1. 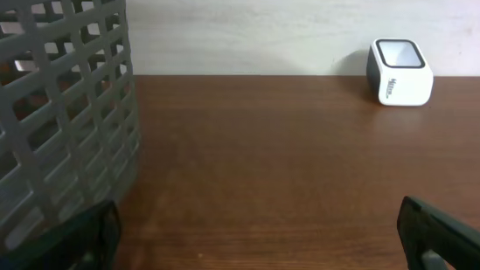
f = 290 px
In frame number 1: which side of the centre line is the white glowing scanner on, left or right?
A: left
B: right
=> B
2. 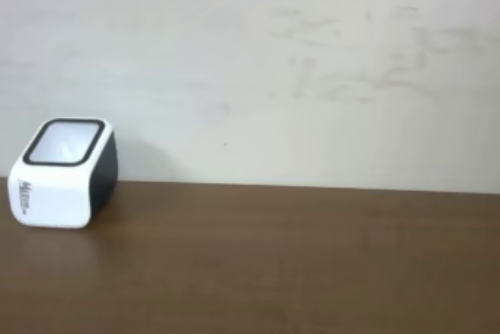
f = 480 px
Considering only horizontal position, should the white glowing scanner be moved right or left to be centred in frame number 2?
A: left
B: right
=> B
